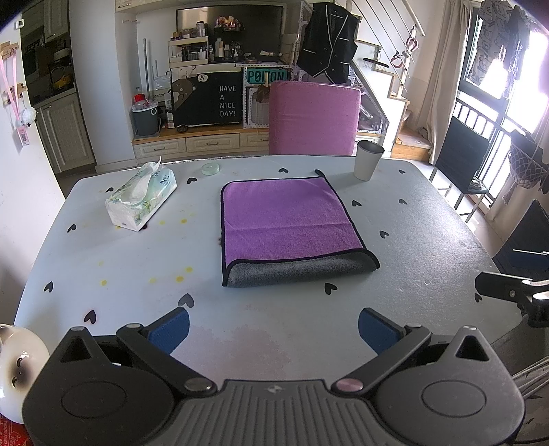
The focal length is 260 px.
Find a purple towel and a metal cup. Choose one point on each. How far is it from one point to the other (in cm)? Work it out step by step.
Purple towel: at (286, 220), depth: about 55.9 cm
Metal cup: at (368, 161), depth: about 65.3 cm
Gap across the image: about 29.8 cm
Depth gap = 65.3 - 55.9 = 9.4 cm
Straight-line distance = sqrt(gap across the image^2 + depth gap^2) = sqrt(29.8^2 + 9.4^2) = 31.2 cm
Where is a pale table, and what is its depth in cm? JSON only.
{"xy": [411, 254], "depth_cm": 52.1}
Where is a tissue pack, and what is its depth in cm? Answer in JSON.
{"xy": [140, 197], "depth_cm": 49.9}
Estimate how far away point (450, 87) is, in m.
1.905
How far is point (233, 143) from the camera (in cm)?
212.2
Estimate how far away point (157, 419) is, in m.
0.046
